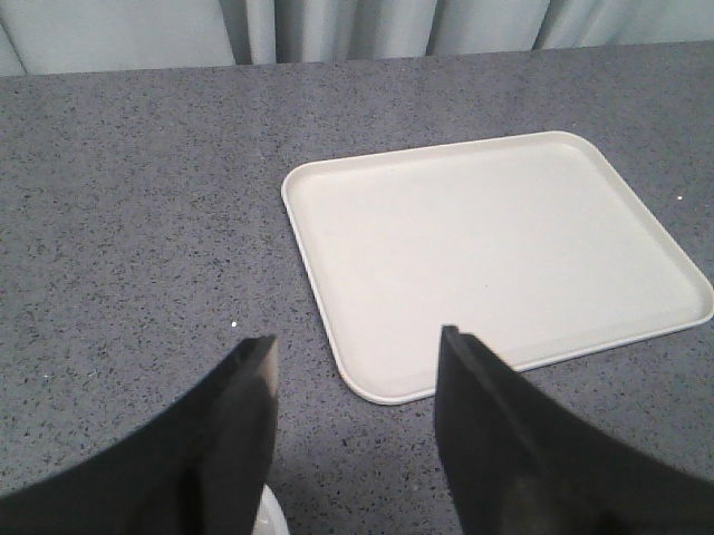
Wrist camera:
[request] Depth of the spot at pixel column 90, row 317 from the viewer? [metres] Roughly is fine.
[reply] 0.36 m.
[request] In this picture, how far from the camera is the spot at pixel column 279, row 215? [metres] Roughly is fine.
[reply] 0.44 m.
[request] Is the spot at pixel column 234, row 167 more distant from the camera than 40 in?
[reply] Nope.
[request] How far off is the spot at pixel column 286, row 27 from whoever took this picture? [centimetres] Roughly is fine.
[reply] 58 cm.
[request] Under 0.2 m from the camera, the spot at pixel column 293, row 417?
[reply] Nope.
